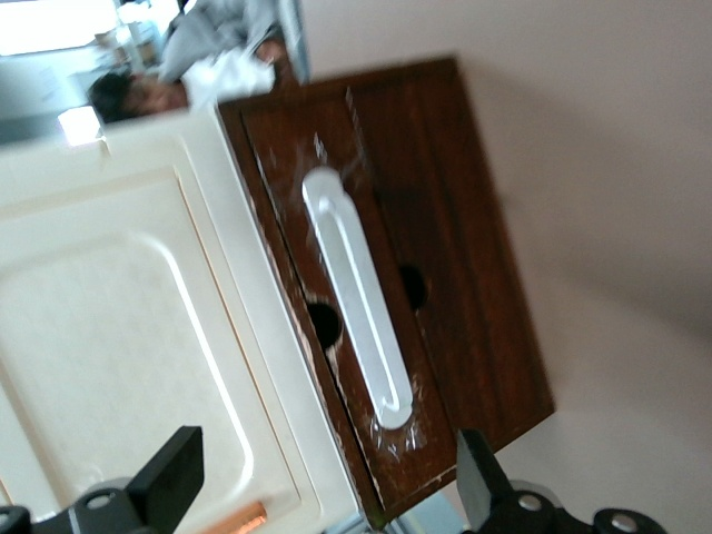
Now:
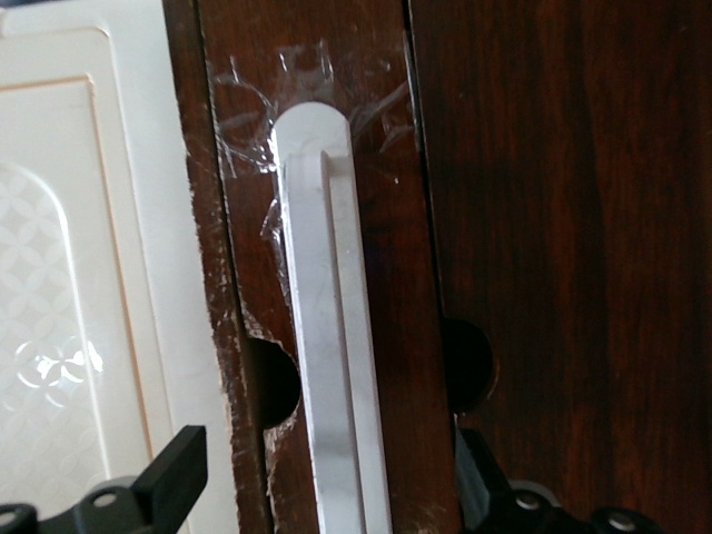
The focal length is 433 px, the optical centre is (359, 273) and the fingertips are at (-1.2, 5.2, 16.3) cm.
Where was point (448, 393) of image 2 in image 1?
[410, 303]
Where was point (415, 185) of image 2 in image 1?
[373, 204]
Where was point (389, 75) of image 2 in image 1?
[352, 150]
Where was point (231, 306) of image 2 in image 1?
[297, 286]
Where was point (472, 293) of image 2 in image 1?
[410, 251]
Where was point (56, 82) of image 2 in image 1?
[152, 179]
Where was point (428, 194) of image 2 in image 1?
[381, 207]
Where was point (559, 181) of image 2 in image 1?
[434, 192]
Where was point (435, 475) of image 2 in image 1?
[414, 346]
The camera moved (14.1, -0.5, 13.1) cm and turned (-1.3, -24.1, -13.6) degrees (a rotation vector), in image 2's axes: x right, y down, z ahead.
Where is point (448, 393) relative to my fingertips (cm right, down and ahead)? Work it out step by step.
Same point in image 1: (410, 303)
Lens distortion: small
Corrected for the turn = (410, 303) rotated by (1.3, 24.1, 13.6) degrees = (606, 334)
Disparity in x = 606 - 448 = 158 px
Pixels from centre = 606 - 359 = 247 px
Depth = (focal length * move right - pixels from centre * move ahead) / disparity = (433 * 14.1 - 247 * 13.1) / 158 = (6105.3 - 3235.7) / 158 = 2869.6 / 158 = 18.2 cm
Right of the camera = (x - centre x) * depth / focal length = (448 - 359) * 18.2 / 433 = 3.7 cm
Down from the camera = (y - centre y) * depth / focal length = (393 - 273) * 18.2 / 433 = 5.0 cm
From the fingertips = (right, down, depth) - fingertips = (3.7, 5.0, 18.2) - (-1.2, 5.2, 16.3) = (4.9, -0.2, 1.9) cm
Between the fingers? no
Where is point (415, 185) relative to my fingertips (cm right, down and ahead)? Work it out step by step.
Same point in image 1: (373, 204)
Lens distortion: small
Corrected for the turn = (373, 204) rotated by (1.3, 24.1, 13.6) degrees = (589, 214)
Disparity in x = 589 - 415 = 174 px
Pixels from centre = 589 - 359 = 230 px
Depth = (focal length * move right - pixels from centre * move ahead) / disparity = (433 * 14.1 - 230 * 13.1) / 174 = (6105.3 - 3013) / 174 = 3092.3 / 174 = 17.8 cm
Right of the camera = (x - centre x) * depth / focal length = (415 - 359) * 17.8 / 433 = 2.3 cm
Down from the camera = (y - centre y) * depth / focal length = (185 - 273) * 17.8 / 433 = -3.6 cm
From the fingertips = (right, down, depth) - fingertips = (2.3, -3.6, 17.8) - (-1.2, 5.2, 16.3) = (3.5, -8.8, 1.5) cm
Between the fingers? no
